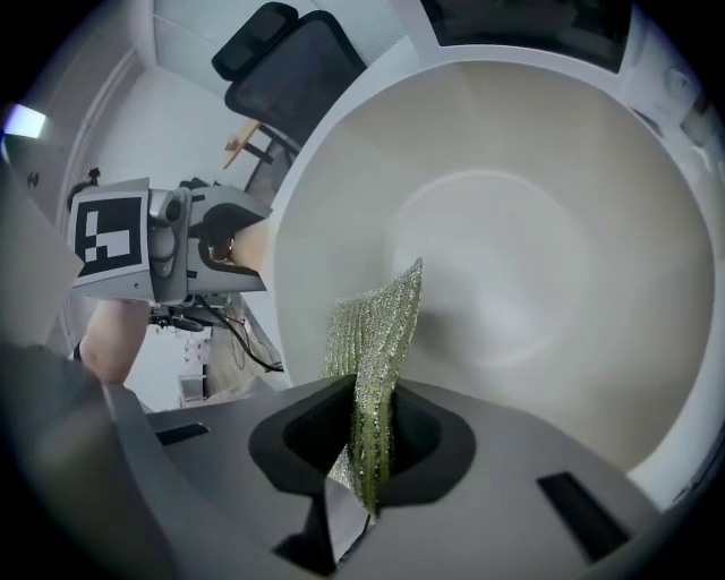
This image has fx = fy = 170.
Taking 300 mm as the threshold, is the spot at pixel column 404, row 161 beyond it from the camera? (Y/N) N.
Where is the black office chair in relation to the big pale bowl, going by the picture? Behind it, to the upper left
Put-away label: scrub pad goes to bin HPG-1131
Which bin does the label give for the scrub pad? HPG-1131
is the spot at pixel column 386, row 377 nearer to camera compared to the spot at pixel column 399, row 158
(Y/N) Y.
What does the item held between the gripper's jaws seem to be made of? Shiny woven mesh fabric
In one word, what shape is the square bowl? Round
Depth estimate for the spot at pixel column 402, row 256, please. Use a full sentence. The distance between the lens and the spot at pixel column 402, row 256 is 176 mm.
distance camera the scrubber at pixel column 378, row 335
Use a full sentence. Seen from the camera, the scrubber at pixel column 378, row 335 lies at a depth of 94 mm.
